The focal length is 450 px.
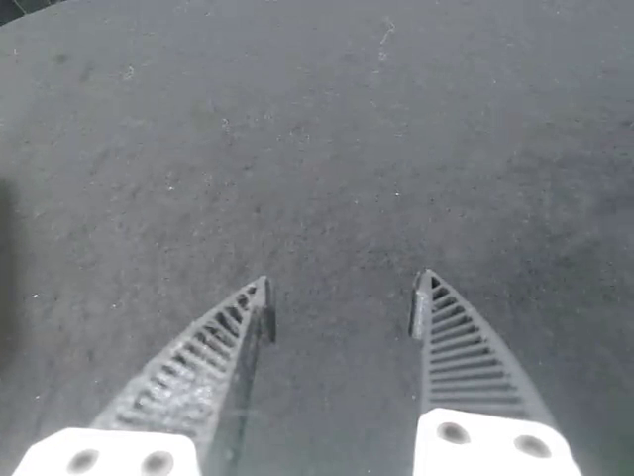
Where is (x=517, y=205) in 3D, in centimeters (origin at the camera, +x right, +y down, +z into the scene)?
(10.2, -1.3, 22.1)

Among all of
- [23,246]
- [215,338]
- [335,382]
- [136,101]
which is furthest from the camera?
[136,101]

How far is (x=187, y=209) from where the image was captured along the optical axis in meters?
0.256

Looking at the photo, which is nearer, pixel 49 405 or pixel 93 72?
pixel 49 405

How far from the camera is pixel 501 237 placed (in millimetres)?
216

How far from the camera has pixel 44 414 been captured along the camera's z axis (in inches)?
8.54

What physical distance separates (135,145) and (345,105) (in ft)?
0.442

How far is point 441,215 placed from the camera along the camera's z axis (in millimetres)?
226

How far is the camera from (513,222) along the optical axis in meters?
0.218

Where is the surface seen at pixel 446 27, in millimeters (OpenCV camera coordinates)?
(85, -128, 282)

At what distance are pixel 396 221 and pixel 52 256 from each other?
0.195 m

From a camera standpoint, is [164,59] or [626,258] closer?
[626,258]

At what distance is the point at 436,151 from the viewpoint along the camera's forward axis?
244 millimetres

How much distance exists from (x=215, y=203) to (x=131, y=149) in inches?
3.01

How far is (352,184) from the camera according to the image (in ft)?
0.799

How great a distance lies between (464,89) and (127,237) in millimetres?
209

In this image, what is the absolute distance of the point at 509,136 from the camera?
0.240 m

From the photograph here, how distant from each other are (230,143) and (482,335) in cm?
20.6

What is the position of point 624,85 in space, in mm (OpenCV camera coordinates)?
(169, -79, 241)

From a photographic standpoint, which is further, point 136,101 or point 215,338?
point 136,101

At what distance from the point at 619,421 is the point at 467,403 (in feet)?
0.426

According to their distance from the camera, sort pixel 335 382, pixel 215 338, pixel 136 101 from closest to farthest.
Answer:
pixel 215 338
pixel 335 382
pixel 136 101

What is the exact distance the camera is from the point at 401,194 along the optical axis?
9.27 inches
